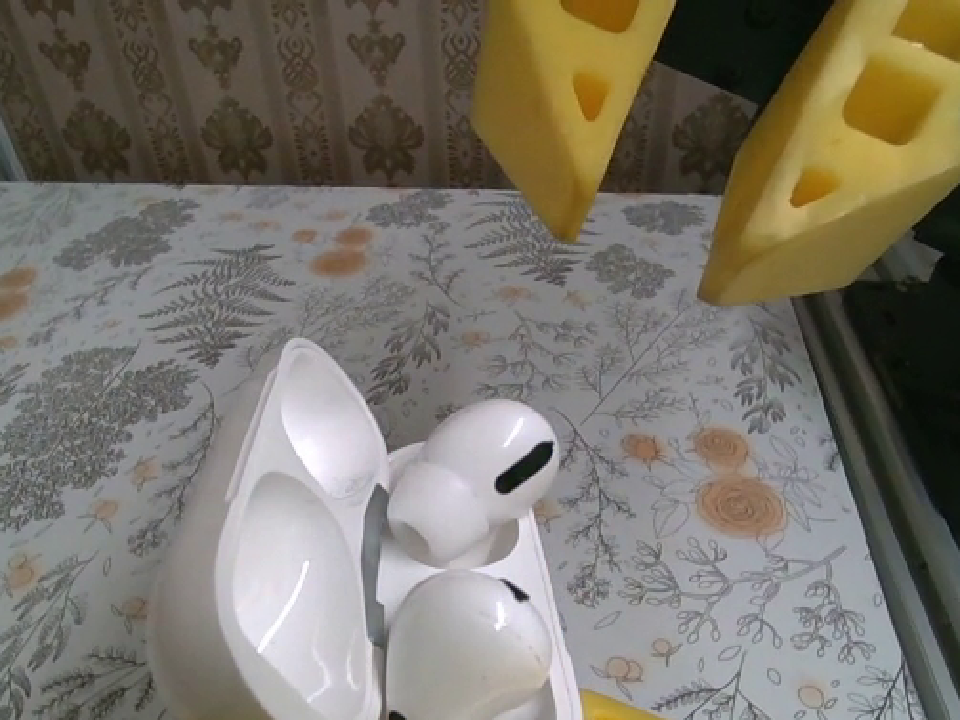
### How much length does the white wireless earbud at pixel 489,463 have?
0.9 inches

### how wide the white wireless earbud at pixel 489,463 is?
0.5 inches

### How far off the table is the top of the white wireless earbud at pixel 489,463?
7.7 inches

